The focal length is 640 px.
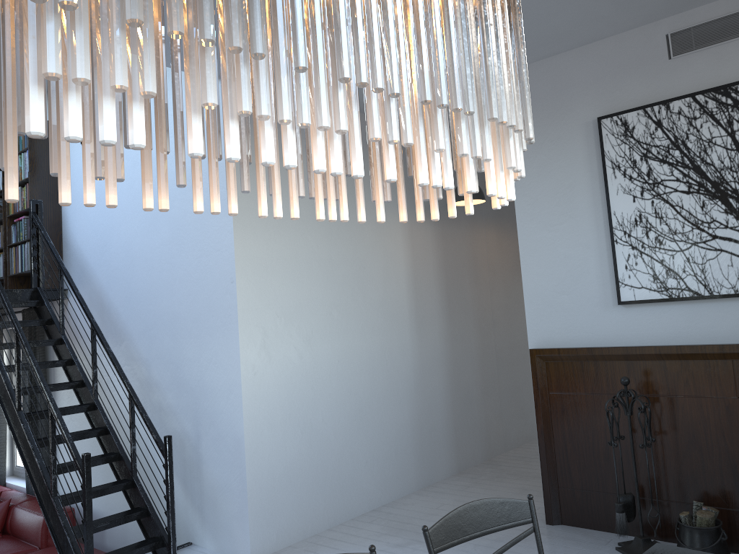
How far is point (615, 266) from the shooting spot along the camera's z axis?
4.25 m

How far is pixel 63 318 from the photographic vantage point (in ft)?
17.8

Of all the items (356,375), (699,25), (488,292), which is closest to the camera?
(699,25)

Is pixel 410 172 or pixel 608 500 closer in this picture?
pixel 410 172

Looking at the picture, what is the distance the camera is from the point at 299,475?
4.58m

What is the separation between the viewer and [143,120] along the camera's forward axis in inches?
18.4

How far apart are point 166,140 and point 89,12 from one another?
0.52 ft

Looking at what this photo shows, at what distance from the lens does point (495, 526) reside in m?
1.98

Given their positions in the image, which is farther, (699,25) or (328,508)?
(328,508)

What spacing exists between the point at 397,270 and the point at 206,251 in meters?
1.82

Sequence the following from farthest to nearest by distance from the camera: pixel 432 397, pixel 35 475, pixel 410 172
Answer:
pixel 432 397, pixel 35 475, pixel 410 172

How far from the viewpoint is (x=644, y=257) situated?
13.6ft

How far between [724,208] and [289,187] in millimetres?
3740

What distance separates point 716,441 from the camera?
383 cm

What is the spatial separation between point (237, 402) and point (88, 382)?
1.57m

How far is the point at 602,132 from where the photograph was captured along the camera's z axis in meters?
4.33

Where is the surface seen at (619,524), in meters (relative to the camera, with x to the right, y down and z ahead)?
(1.51, 1.64, 3.85)

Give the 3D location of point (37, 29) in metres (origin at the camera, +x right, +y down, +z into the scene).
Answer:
(-0.22, -0.15, 0.43)

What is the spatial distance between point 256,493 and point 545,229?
8.93 ft

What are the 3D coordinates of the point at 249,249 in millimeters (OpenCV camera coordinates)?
(-841, -10, 4477)

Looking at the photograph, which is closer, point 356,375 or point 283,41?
point 283,41

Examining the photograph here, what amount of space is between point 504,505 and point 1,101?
1.85 m

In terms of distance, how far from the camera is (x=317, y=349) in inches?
191
